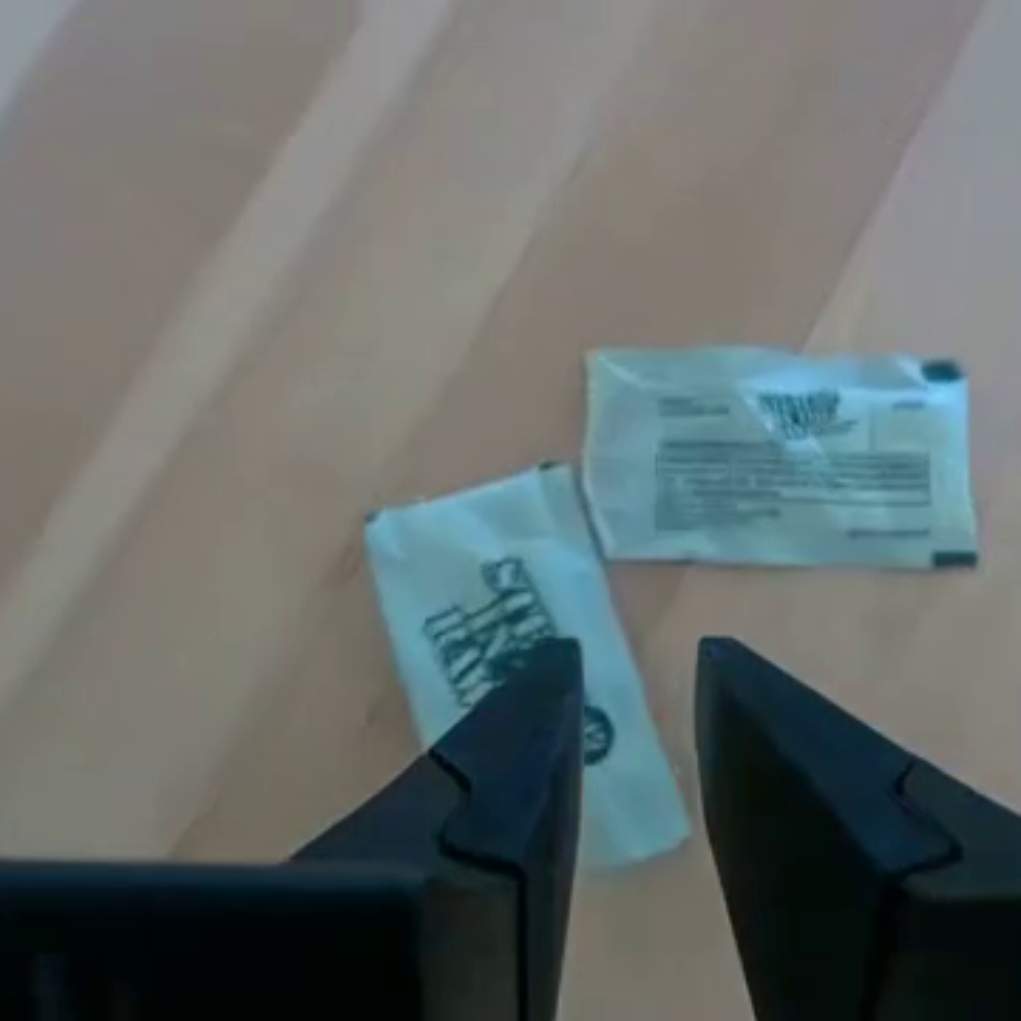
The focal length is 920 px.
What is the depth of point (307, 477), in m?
0.15
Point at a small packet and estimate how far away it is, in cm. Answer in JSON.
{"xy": [778, 458], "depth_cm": 14.4}
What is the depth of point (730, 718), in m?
0.09
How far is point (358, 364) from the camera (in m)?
0.15
